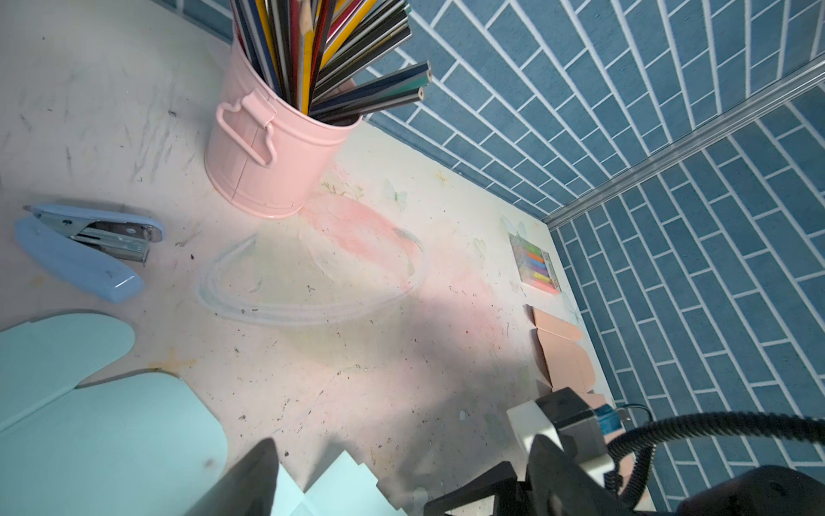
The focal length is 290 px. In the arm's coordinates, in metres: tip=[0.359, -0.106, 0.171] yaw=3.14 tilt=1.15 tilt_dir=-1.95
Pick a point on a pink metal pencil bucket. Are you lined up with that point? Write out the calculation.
Pink metal pencil bucket: pixel (270, 149)
Where the gripper would land if lowered vertically: (250, 463)
Gap right in the image: about -0.054 m, ignoring height (the point only appears right of the landing spot because of the viewpoint)
Gap up in the image: about 0.178 m
Image right, in the arm's axes = (cos(yaw), sin(yaw)) = (cos(3.14), sin(3.14)) = (-1.000, 0.002)
Image up, in the arm's axes = (-sin(yaw), cos(yaw)) = (-0.002, -1.000)
Move = gap right * image right + gap up * image up = -0.054 * (-1.000, 0.002) + 0.178 * (-0.002, -1.000) = (0.054, -0.178) m
Target = tip + move = (0.359, -0.106) + (0.054, -0.178) = (0.413, -0.284) m
Length of the move = sqrt(0.054^2 + (-0.178)^2) = 0.186 m
Lined up (within 0.02 m)? 0.186 >= 0.02, so no
